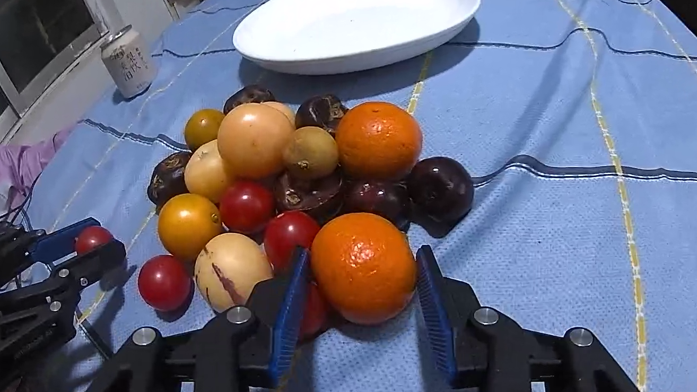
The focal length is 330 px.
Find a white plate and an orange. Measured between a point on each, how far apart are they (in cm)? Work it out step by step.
White plate: at (375, 17), depth ≈ 33.1 cm
Orange: at (360, 259), depth ≈ 10.9 cm
Difference in the image plane ≈ 20.0 cm
Depth difference = 33.1 − 10.9 = 22.2 cm
Distance = √(difference in the image plane² + depth difference²) = √(20.0² + 22.2²) = 29.9 cm
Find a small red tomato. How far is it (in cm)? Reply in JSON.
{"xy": [163, 278], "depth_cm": 13.7}
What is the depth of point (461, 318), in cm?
7.6
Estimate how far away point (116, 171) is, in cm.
24.8
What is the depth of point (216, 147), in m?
0.185
